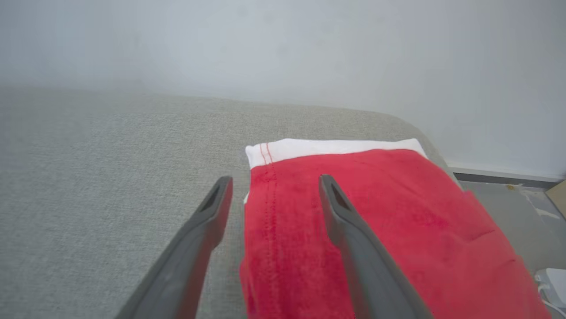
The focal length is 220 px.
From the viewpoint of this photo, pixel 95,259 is 122 mm away.
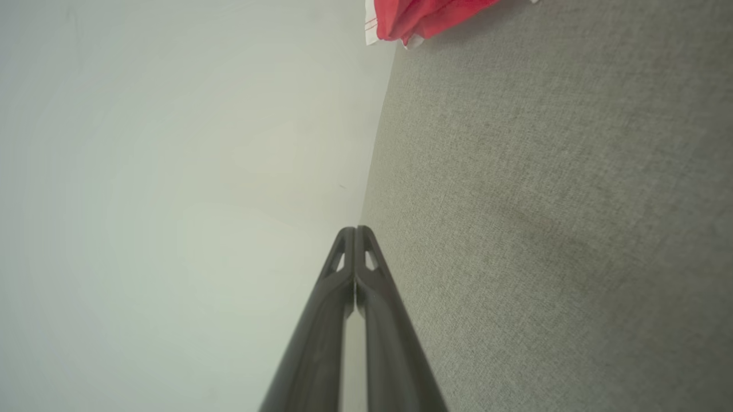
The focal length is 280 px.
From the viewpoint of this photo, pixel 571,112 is 130 mm away.
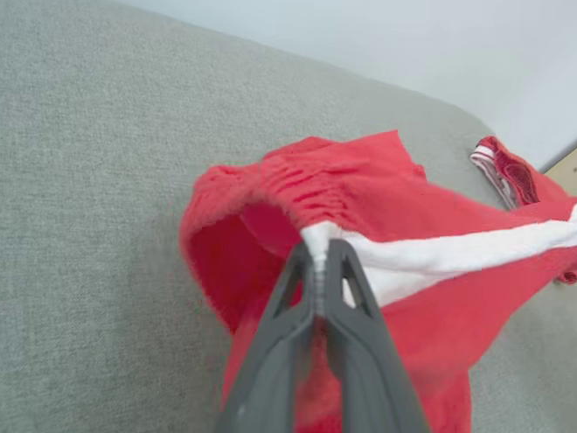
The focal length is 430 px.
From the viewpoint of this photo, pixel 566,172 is 1140 mm away.
